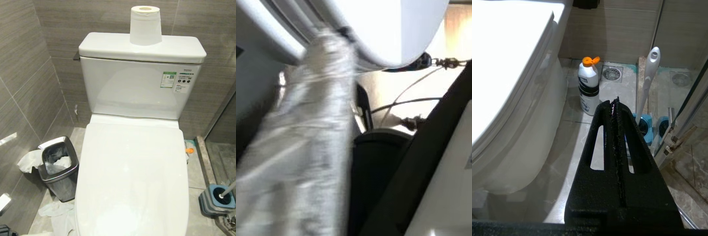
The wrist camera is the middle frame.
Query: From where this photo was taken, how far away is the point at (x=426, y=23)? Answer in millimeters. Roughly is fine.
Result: 335 millimeters.
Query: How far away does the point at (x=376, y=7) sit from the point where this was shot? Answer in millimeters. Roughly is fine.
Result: 256 millimeters.
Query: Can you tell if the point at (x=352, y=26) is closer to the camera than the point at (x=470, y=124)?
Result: Yes.
